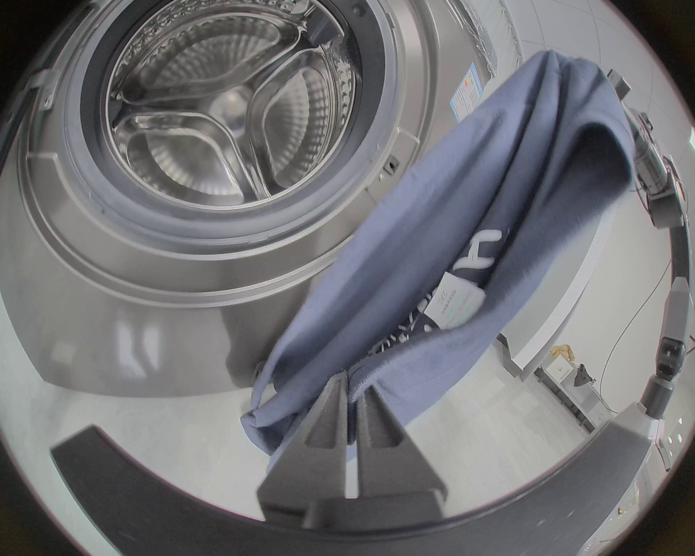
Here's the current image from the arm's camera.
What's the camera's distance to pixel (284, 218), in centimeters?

approximately 18.1 cm

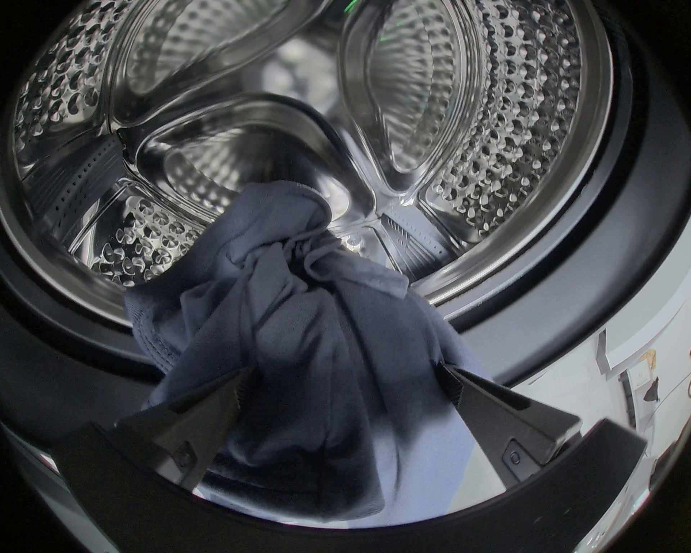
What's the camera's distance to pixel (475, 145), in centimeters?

approximately 20.3 cm

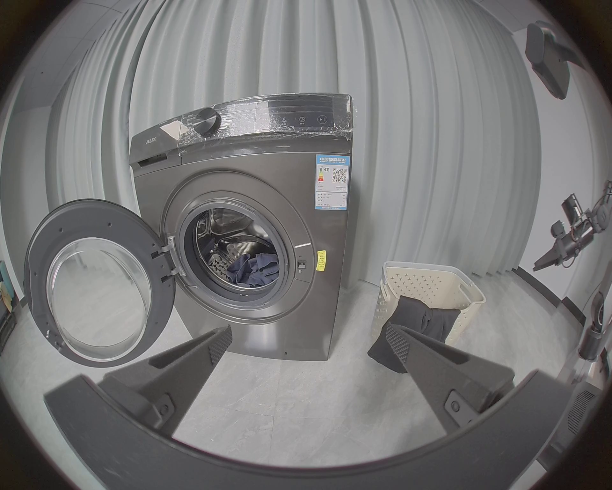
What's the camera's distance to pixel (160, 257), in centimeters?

approximately 36.2 cm

